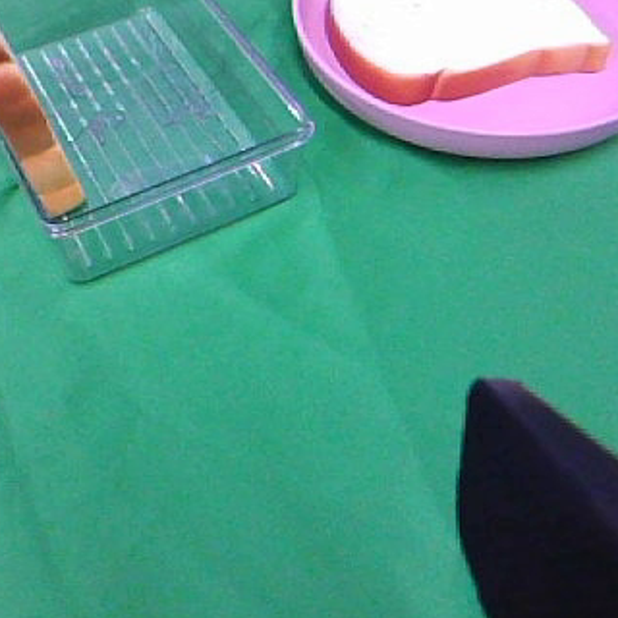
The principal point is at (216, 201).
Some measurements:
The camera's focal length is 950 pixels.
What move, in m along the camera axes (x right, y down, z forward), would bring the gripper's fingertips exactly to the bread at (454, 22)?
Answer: (0.129, -0.129, 0.397)
